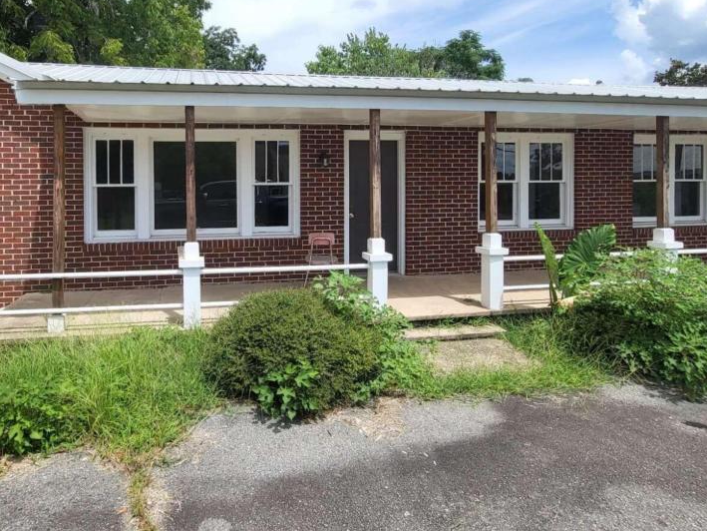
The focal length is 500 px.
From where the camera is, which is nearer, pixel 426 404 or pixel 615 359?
pixel 426 404

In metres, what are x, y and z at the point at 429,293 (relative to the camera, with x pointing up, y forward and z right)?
(-0.34, 7.35, 0.98)

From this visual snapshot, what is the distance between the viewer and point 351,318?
4.96 metres

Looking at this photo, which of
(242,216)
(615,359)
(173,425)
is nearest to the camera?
(173,425)

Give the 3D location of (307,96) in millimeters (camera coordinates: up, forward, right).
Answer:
(1974, 5549, -555)

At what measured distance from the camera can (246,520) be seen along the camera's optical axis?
300 centimetres

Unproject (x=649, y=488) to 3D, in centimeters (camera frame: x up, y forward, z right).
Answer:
(-133, 363, 177)

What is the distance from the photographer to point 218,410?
13.9ft

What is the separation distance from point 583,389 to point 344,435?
2405mm

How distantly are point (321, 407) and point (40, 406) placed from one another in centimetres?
214

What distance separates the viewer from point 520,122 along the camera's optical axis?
8.15 meters

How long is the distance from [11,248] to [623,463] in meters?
7.29

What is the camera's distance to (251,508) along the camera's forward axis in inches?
122

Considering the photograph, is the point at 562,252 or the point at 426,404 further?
the point at 562,252

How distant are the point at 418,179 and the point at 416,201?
370mm

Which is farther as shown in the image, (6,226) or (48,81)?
(6,226)

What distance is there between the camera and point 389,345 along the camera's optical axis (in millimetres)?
4967

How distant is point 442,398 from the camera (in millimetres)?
4746

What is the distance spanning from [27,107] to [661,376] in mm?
8203

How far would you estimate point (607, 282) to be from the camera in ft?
18.6

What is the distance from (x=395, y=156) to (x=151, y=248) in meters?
4.28

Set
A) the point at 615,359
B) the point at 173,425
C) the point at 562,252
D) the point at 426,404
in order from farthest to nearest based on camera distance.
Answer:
the point at 562,252, the point at 615,359, the point at 426,404, the point at 173,425

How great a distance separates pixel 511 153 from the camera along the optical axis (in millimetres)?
9105
